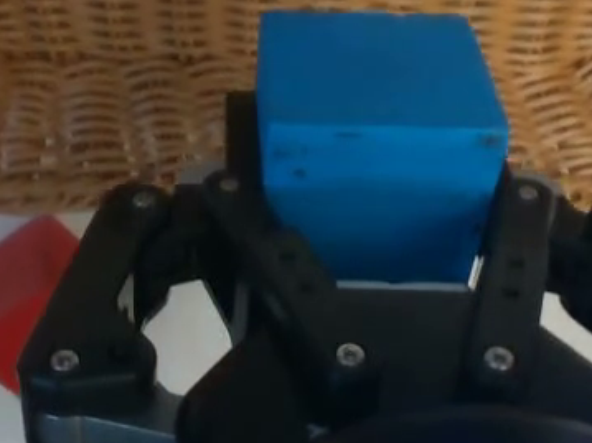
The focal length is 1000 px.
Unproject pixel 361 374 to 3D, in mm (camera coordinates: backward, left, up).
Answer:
(-135, -9, -21)

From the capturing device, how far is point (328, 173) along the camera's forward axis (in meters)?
0.18

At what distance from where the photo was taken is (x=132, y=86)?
1.177 feet

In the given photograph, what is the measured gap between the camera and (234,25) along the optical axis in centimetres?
36.4

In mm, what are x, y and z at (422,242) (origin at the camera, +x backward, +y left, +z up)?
(-191, -24, -4)

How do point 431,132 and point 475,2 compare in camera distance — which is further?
point 475,2

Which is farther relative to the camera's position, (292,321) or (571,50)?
(571,50)

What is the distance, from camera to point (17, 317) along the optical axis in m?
0.38

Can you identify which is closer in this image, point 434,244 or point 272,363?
point 272,363

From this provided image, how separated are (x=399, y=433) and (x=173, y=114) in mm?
250

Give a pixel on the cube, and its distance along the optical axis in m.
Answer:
(378,140), 0.176 m

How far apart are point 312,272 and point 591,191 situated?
0.23 metres

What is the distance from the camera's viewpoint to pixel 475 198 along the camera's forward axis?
0.18m

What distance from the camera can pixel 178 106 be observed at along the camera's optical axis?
0.36 metres

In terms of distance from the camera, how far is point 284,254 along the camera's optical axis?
0.524 feet

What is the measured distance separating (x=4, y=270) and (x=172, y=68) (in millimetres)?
111

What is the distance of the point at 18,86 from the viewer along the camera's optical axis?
0.35 m

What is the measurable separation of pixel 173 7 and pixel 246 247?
0.691 feet
